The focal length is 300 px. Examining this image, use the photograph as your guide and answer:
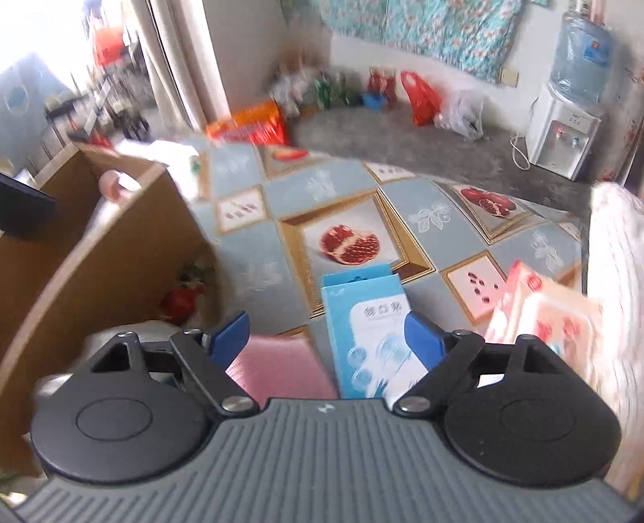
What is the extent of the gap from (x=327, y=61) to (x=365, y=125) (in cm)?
56.1

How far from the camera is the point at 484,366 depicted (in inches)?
3.00

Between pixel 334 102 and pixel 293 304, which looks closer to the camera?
pixel 293 304

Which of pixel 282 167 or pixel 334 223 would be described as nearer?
pixel 334 223

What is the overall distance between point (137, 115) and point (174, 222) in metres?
1.689

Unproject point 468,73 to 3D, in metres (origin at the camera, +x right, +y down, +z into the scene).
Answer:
(0.713, -0.872, 1.194)

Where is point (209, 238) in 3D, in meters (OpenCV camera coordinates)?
(-0.147, -0.013, 0.366)

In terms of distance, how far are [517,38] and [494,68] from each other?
0.692 feet

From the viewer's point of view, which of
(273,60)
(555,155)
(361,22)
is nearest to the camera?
(555,155)

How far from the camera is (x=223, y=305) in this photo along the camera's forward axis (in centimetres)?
30.7

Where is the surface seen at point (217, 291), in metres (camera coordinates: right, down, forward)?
(-0.119, 0.048, 0.318)

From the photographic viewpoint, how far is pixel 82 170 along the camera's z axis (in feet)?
1.169

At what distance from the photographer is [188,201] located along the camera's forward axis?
414mm

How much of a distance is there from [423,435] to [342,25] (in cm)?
174.3

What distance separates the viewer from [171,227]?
27.4cm

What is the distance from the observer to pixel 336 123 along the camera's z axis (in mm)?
1389

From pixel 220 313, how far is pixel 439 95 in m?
1.505

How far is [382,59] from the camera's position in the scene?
1.372 m

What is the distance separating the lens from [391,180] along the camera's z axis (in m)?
0.403

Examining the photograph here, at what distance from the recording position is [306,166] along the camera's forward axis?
437mm

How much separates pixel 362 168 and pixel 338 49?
4.655 feet

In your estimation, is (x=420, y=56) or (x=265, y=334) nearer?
(x=265, y=334)

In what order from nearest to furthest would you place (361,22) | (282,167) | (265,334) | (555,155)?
(265,334) < (282,167) < (555,155) < (361,22)
